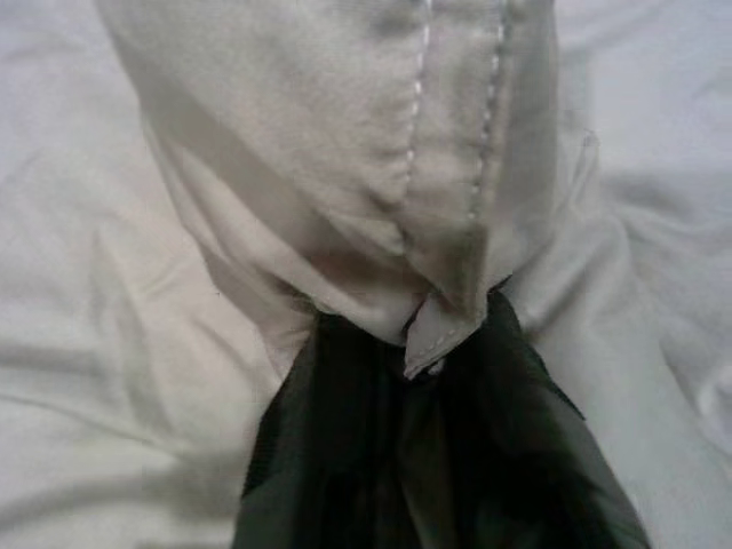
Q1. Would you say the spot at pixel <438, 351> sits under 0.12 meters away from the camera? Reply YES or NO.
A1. YES

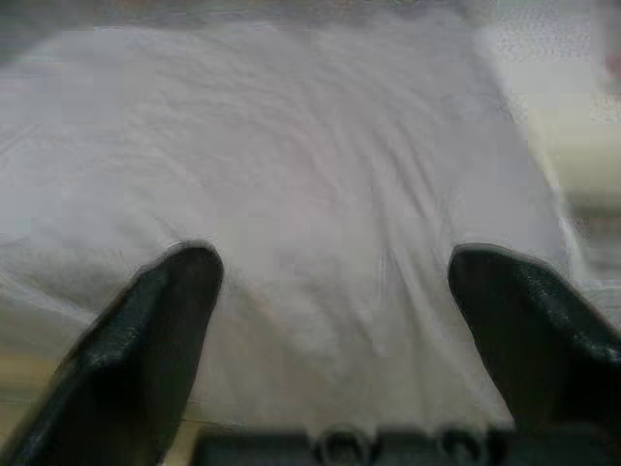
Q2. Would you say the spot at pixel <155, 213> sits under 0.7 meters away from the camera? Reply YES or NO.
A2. YES

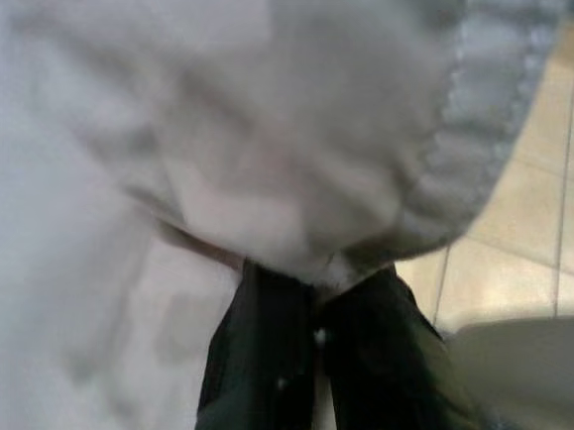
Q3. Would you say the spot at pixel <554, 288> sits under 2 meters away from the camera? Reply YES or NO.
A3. YES

